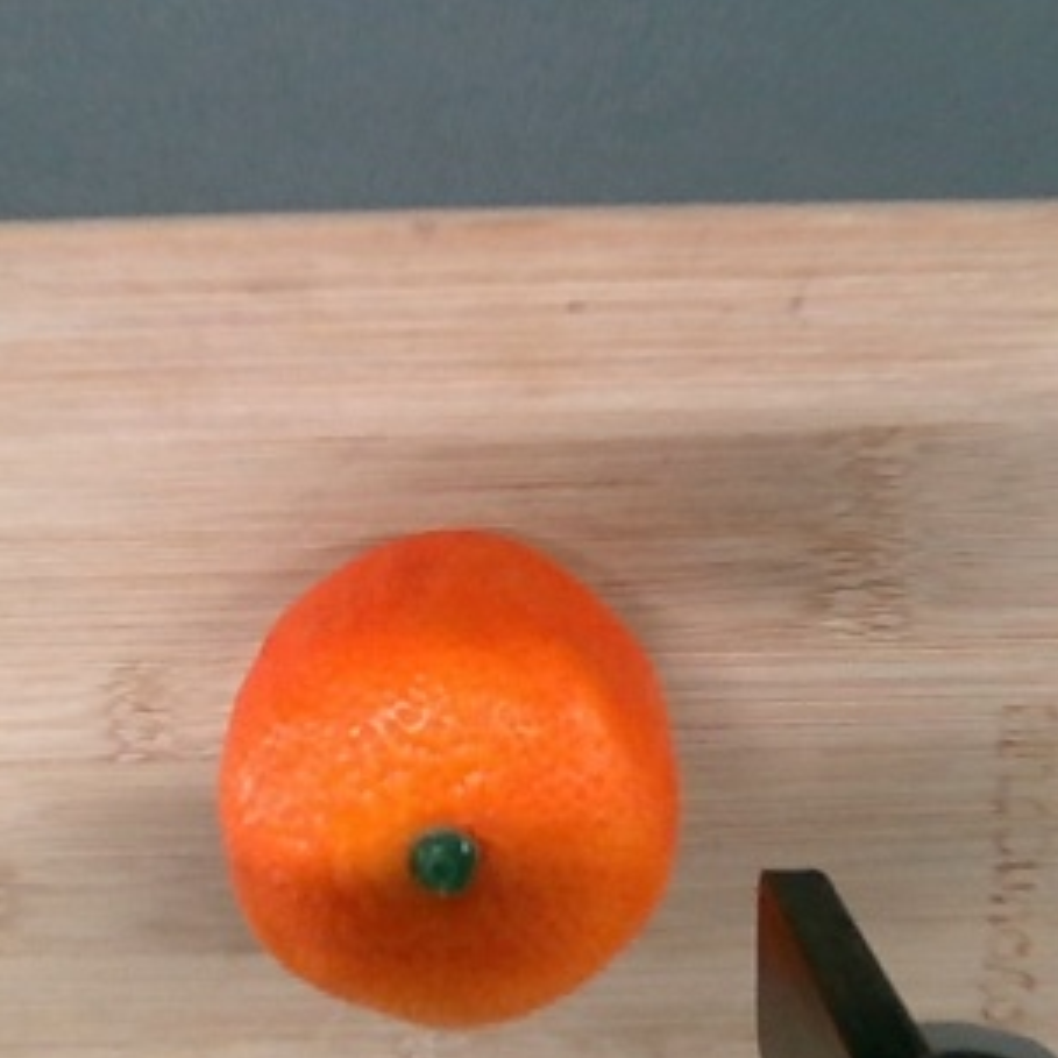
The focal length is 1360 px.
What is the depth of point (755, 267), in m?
0.217
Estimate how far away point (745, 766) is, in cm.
23.5
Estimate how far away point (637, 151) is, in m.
0.224
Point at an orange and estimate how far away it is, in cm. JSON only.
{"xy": [448, 769], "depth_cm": 17.7}
